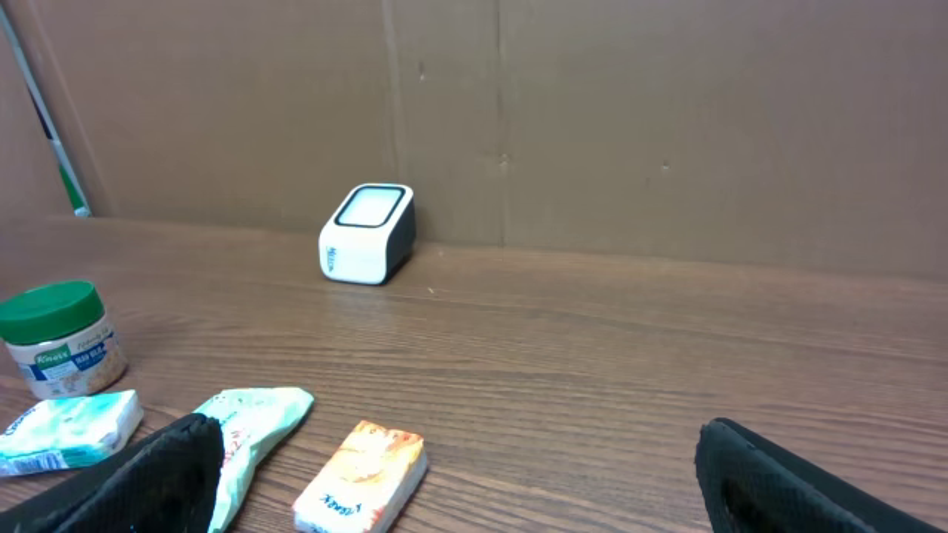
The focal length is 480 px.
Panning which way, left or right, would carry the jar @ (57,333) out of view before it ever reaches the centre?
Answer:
Right
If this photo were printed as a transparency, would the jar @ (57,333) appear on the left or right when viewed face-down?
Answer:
Right
